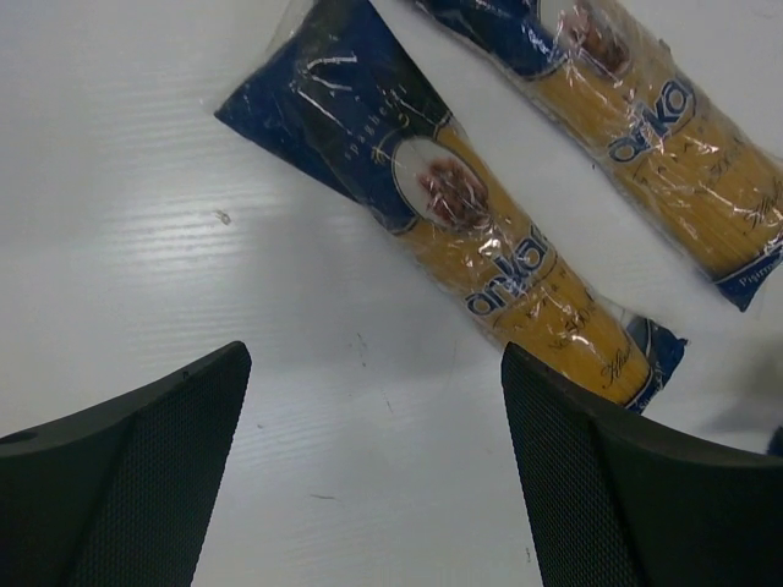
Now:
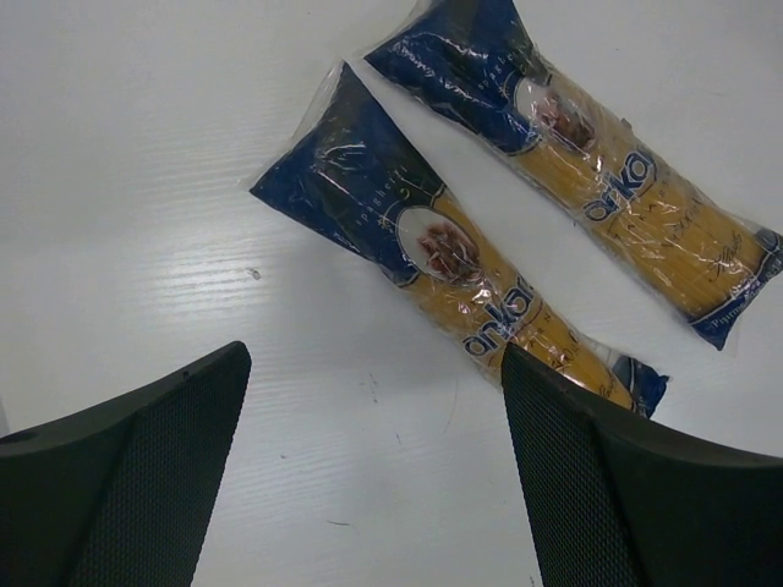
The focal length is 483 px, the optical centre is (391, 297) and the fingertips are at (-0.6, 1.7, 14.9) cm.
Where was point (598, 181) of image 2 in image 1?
[629, 113]
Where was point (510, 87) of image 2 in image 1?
out of view
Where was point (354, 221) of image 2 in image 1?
[341, 155]
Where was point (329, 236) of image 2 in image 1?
[312, 173]
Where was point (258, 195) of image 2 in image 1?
[225, 120]
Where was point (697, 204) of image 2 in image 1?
[739, 145]
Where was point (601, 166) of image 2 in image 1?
[634, 96]
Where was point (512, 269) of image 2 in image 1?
[525, 216]
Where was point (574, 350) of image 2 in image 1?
[590, 309]
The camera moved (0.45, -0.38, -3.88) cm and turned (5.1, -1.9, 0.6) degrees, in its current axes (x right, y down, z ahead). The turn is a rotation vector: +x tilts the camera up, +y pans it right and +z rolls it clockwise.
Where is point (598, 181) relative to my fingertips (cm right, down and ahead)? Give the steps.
In image 1: (629, 113)
Lens distortion: small
Corrected for the turn = (629, 113) rotated by (-5.1, 1.9, -0.6) degrees = (640, 156)
Disparity in x = 640 - 598 = 42 px
Pixels from centre = 640 - 391 = 249 px
Depth = (focal length * move right - pixels from centre * move ahead) / disparity = (483 * 0.45 - 249 * (-3.88)) / 42 = (217.35 - (-966.12)) / 42 = 1183.47 / 42 = 28.2 cm
Right of the camera ≈ 12.2 cm
Down from the camera ≈ -6.8 cm
Offset = (right, down, depth) - fingertips = (12.2, -6.8, 28.2) - (-0.6, 1.7, 14.9) = (12.8, -8.5, 13.3) cm
Between the fingers? no
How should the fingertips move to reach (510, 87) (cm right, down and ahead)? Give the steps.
In image 1: out of view, so can't triangulate
Depth ≈ 26.1 cm
Right of the camera ≈ 6.5 cm
Down from the camera ≈ -11.5 cm
Offset = (right, down, depth) - fingertips = (6.5, -11.5, 26.1) - (-0.6, 1.7, 14.9) = (7.1, -13.2, 11.2) cm
Between the fingers? no
